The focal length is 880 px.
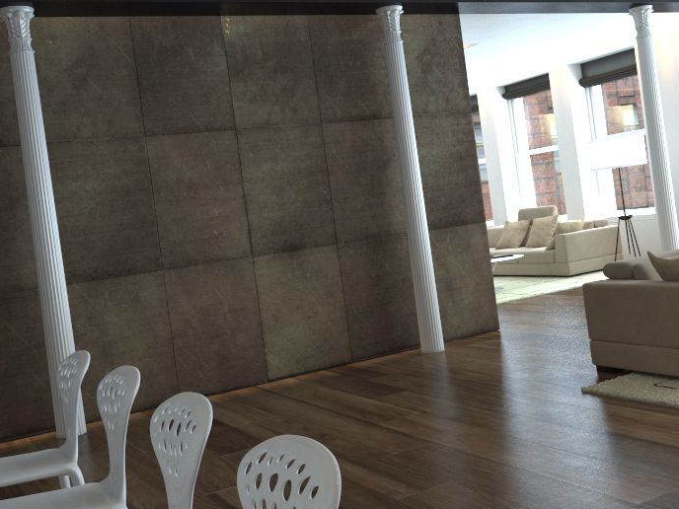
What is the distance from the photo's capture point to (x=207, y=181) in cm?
673

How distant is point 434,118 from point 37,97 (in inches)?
134

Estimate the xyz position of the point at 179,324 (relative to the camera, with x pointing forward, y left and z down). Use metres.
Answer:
(6.62, 1.20, 0.52)

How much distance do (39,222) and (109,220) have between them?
23.7 inches

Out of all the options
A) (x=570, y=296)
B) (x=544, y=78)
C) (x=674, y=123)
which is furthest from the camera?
(x=544, y=78)

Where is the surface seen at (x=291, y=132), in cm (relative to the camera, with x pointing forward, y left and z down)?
(706, 39, -99)

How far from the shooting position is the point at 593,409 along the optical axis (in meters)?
4.83

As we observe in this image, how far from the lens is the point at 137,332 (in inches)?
255

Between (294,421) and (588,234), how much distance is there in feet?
23.2

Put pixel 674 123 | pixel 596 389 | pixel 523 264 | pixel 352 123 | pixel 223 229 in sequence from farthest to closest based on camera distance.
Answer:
1. pixel 523 264
2. pixel 674 123
3. pixel 352 123
4. pixel 223 229
5. pixel 596 389

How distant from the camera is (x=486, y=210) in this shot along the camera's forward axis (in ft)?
51.3

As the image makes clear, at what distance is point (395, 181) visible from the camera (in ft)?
24.6

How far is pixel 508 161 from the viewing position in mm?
14641

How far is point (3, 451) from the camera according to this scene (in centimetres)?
580

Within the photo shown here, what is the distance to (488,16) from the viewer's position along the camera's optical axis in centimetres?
856

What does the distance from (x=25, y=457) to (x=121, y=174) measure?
124 inches

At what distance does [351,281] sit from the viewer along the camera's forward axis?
7.29 metres

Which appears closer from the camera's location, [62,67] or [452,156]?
[62,67]

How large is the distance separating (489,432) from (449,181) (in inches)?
137

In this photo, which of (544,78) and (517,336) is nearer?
(517,336)

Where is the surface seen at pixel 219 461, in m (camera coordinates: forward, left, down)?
(4.84, 0.65, 1.12)

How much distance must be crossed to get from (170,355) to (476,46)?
5699mm

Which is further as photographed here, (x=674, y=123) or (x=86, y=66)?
(x=674, y=123)
